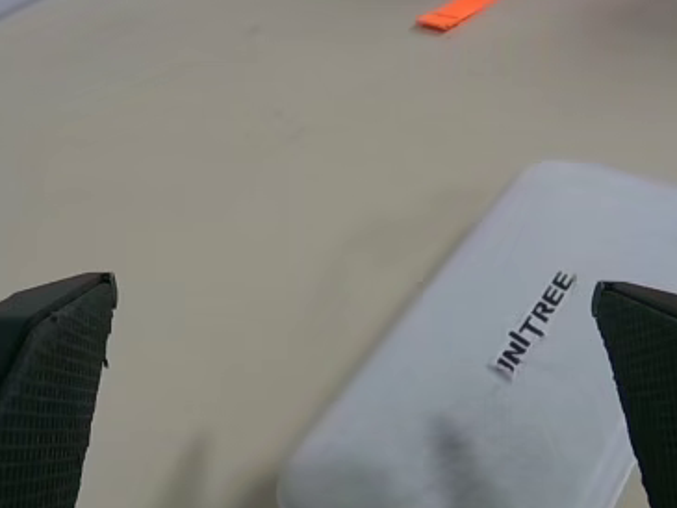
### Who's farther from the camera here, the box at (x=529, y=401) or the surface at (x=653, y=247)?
The surface at (x=653, y=247) is the more distant one.

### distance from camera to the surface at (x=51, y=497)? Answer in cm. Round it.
I'd estimate 8 cm.

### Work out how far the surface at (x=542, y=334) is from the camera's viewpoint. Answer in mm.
Around 182 mm.

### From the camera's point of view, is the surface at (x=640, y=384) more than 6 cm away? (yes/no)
Yes

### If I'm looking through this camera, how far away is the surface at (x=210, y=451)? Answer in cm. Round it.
Maybe 21 cm.

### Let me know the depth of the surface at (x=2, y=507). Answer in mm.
I'd say 64 mm.

